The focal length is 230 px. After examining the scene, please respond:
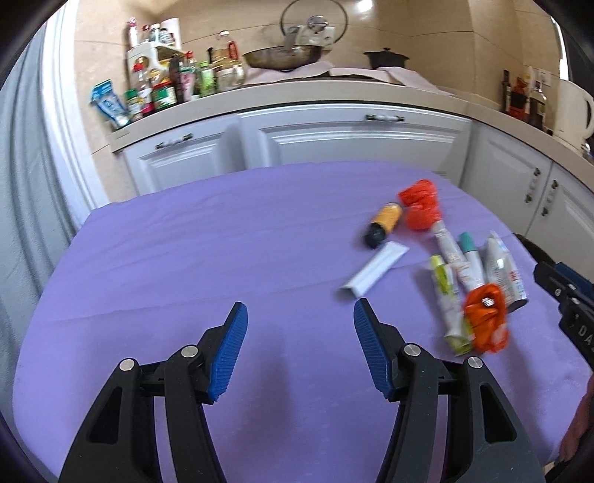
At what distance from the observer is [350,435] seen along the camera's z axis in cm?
10.4

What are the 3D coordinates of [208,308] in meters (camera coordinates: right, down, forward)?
(-0.081, 0.053, 0.187)

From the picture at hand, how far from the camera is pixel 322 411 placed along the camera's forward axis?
119 millimetres

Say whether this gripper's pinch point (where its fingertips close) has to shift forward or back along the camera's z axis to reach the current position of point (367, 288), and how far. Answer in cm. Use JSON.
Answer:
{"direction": "forward", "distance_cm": 5.2}

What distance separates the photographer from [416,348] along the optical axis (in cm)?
7.3

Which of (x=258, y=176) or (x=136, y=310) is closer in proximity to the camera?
(x=136, y=310)

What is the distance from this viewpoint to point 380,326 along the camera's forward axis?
0.090m

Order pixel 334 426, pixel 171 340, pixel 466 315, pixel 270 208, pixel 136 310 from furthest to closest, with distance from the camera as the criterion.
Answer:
pixel 270 208
pixel 136 310
pixel 171 340
pixel 466 315
pixel 334 426

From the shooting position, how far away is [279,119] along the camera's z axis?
0.506m

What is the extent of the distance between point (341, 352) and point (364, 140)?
585 millimetres

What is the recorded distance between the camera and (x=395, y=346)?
0.255ft

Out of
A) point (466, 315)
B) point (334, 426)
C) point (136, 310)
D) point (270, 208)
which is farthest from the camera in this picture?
point (270, 208)

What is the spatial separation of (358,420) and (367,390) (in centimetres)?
2.2

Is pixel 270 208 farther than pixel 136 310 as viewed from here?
Yes

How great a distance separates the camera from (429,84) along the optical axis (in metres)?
0.622

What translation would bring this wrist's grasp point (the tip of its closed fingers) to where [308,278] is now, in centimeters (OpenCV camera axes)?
(0.8, -0.8, 7.7)

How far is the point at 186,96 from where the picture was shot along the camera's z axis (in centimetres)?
53.3

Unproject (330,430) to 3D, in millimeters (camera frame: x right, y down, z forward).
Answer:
(19, 113, 108)

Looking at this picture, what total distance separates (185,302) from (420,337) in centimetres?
20.8

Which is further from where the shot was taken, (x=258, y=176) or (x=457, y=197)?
(x=258, y=176)

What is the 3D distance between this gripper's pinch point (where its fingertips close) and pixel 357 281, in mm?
70

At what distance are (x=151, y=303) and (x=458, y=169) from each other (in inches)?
37.60

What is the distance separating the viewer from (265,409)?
121 mm

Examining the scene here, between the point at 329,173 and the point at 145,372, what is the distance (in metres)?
0.379

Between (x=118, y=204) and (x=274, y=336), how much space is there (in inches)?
18.24

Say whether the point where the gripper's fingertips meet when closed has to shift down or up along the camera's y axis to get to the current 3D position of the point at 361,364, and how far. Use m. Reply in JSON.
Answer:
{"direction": "down", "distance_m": 0.046}

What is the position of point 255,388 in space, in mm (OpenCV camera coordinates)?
(-30, 95, 133)
